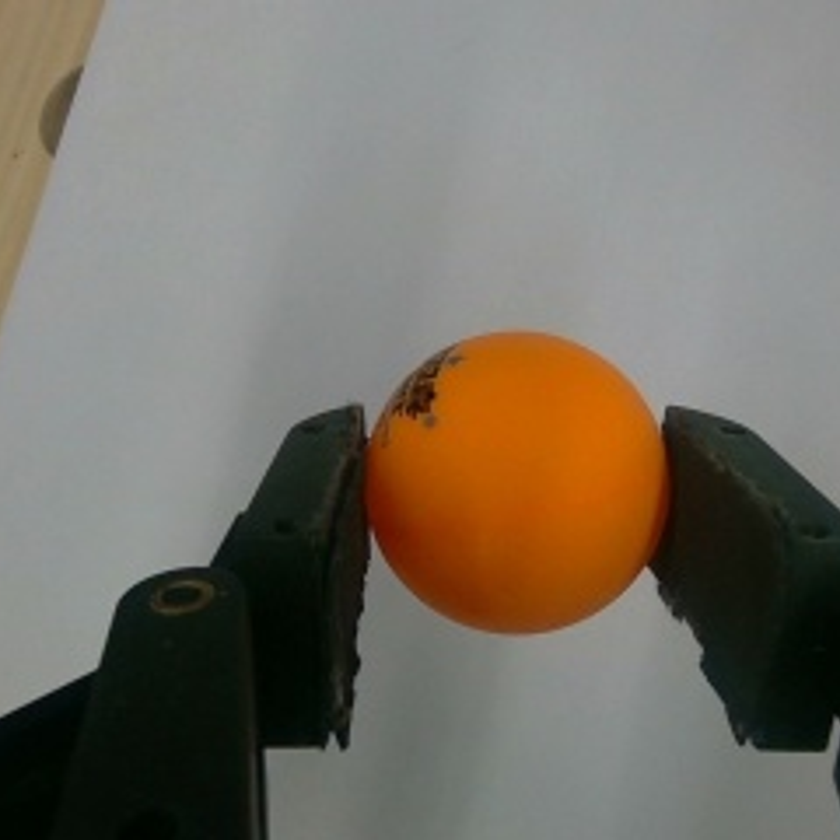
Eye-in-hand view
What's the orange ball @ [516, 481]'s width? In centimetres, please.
~3.4 cm
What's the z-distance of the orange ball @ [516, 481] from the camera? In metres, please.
~0.077 m
